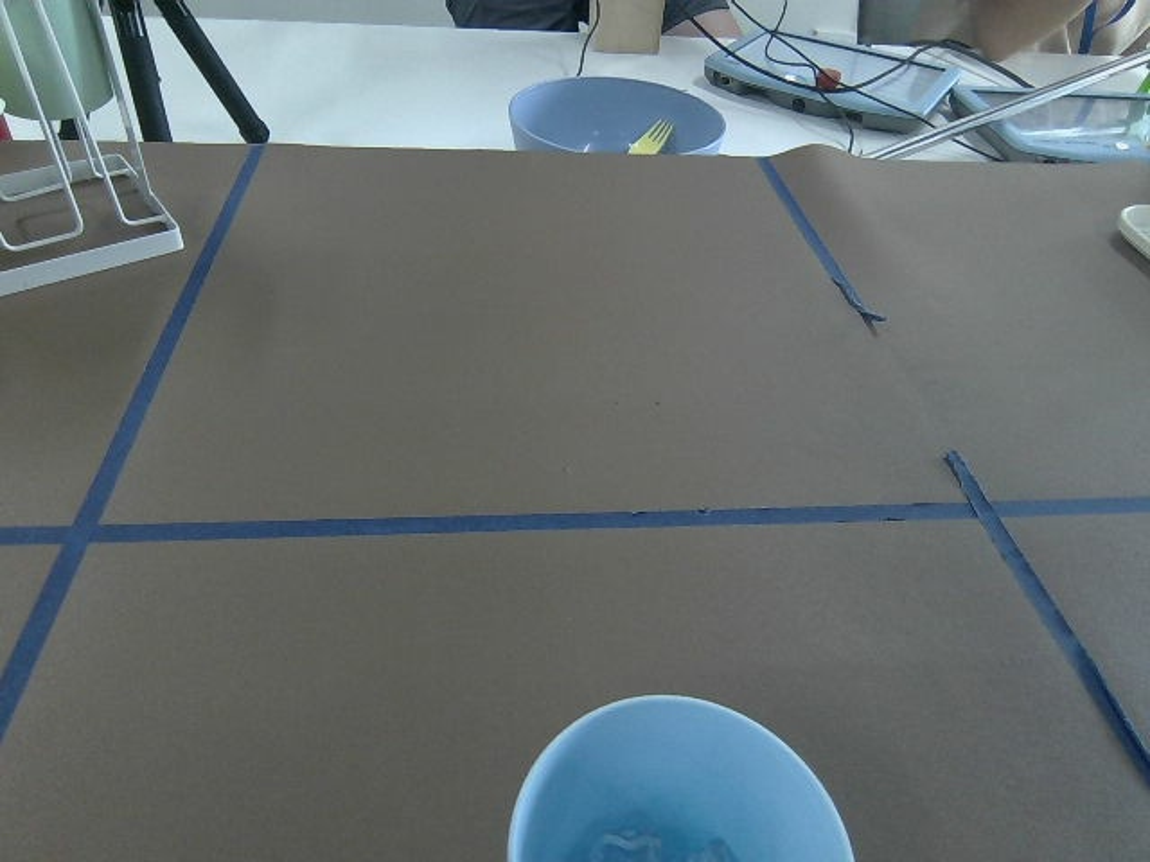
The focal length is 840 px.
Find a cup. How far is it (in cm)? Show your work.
Pixel: (629, 27)
Edge pixels: (592, 26), (662, 26)
Apparent size = 662 − 592 = 70 px
Actual size ≈ 9.7 cm
Distance = focal length × actual size ÷ apparent size = 840 × 9.7 ÷ 70 = 116.4 cm
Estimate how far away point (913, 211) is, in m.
0.63
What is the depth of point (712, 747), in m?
0.22
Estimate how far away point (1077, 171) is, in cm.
70.9
